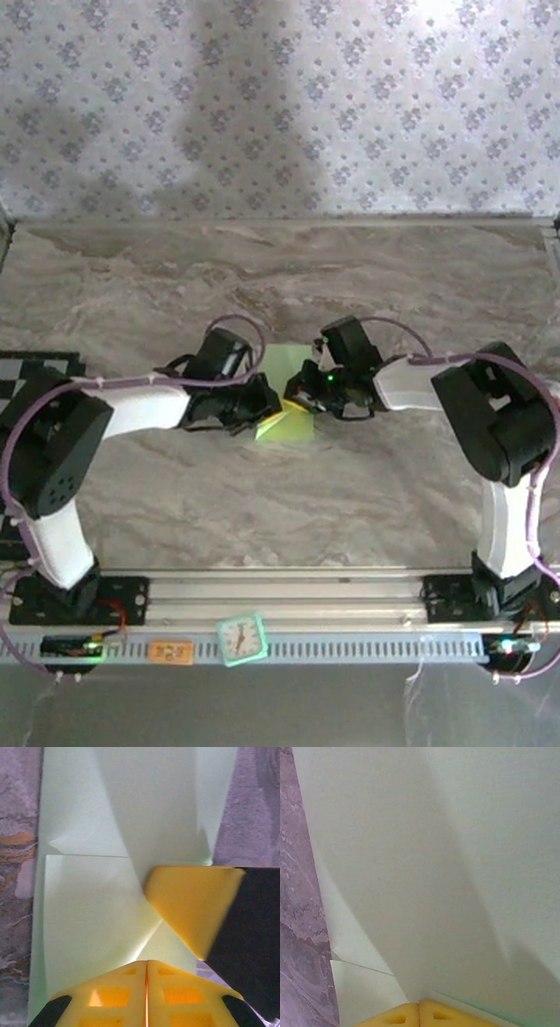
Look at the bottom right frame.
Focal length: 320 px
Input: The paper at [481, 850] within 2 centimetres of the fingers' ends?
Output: no
